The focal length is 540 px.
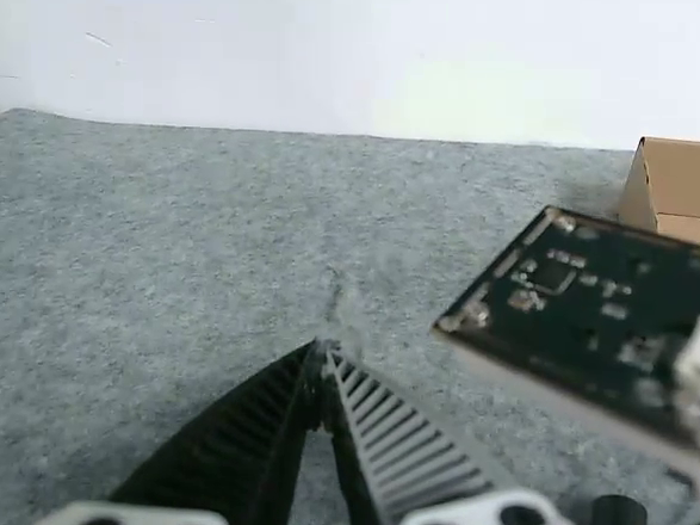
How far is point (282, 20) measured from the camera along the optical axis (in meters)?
0.423

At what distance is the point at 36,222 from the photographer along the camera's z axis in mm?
378

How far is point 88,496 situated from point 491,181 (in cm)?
31.3

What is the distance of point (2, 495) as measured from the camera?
216 millimetres

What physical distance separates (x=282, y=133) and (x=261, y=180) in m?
0.084

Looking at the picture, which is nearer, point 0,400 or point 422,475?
point 422,475

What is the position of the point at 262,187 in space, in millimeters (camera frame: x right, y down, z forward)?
(-65, -55, 400)

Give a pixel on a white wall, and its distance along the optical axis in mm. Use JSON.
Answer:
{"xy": [353, 56], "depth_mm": 428}

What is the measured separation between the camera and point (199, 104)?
1.584 ft

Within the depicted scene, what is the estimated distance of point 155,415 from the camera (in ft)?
0.800

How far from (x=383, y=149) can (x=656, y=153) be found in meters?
0.196

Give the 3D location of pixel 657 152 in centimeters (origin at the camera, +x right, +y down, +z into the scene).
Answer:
(18.4, -6.6, 32.2)

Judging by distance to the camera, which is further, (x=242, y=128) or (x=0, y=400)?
(x=242, y=128)

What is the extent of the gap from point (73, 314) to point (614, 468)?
27.9 cm

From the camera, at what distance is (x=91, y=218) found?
37.8cm

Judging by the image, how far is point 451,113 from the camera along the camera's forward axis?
1.437 ft

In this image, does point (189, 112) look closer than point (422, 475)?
No

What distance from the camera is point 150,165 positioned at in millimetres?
438
